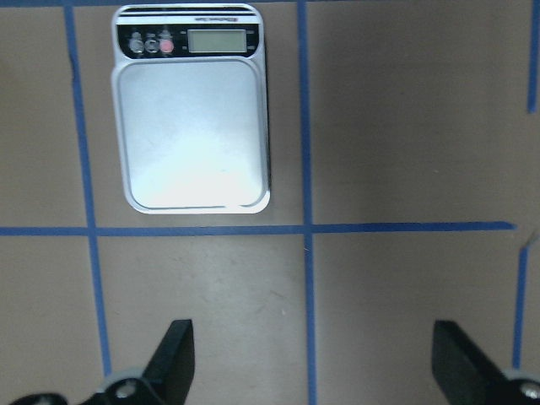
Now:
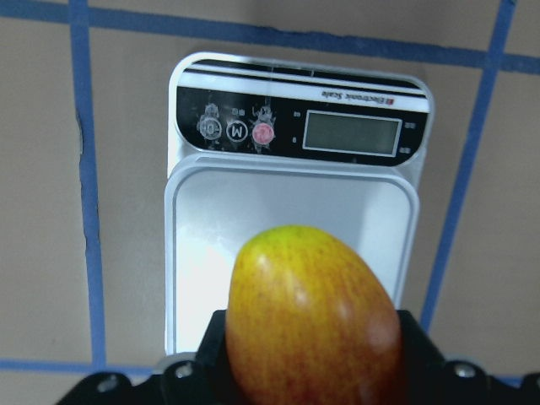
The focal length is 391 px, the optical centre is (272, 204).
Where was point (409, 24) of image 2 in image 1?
out of view
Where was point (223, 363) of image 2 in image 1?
on the gripper
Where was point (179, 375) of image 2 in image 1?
on the gripper
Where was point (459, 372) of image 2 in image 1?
on the gripper
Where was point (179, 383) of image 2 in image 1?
on the gripper
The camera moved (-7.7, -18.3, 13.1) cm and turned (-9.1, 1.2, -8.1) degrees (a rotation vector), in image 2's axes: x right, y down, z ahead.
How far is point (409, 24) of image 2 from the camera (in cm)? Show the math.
Same point in image 1: out of view, so can't triangulate
Depth ≈ 22.0 cm
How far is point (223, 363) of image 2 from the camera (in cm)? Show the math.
Same point in image 1: it moves with the camera, so can't triangulate
Depth ≈ 12.8 cm
